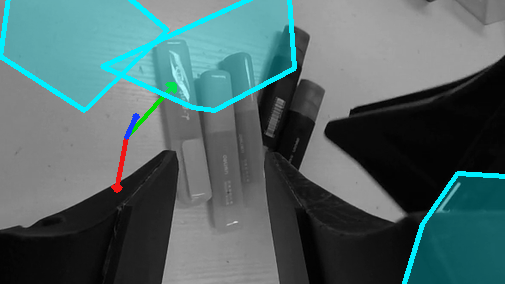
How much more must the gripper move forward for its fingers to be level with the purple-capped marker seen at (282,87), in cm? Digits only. 11.4
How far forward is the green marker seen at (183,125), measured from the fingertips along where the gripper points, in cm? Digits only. 6.5
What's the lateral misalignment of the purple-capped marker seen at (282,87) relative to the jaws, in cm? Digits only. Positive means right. +4.7
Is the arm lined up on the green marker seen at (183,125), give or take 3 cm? no
